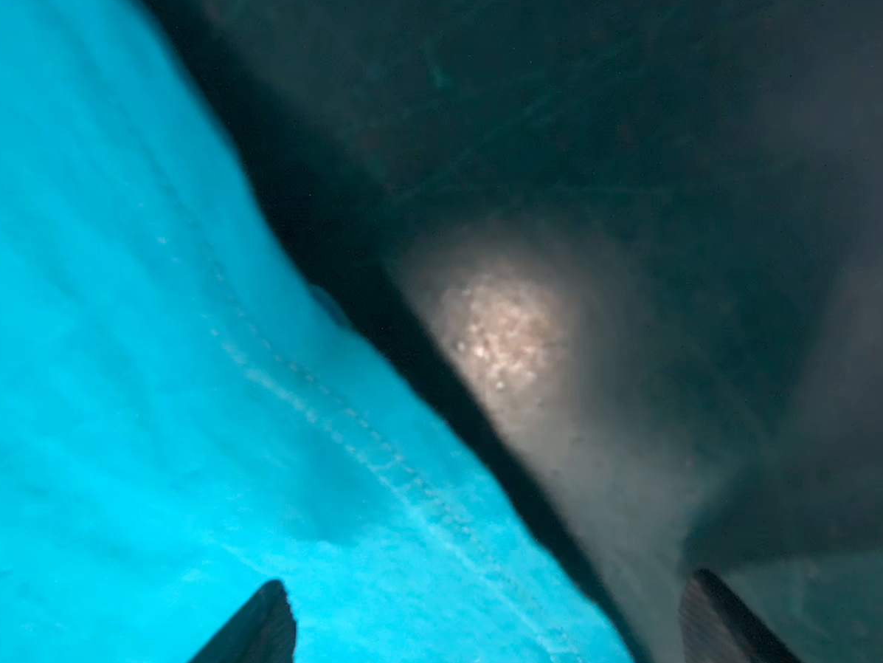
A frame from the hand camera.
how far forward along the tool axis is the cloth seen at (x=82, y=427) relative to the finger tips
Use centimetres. The cloth seen at (x=82, y=427): 2.4cm.
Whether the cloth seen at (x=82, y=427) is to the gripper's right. no
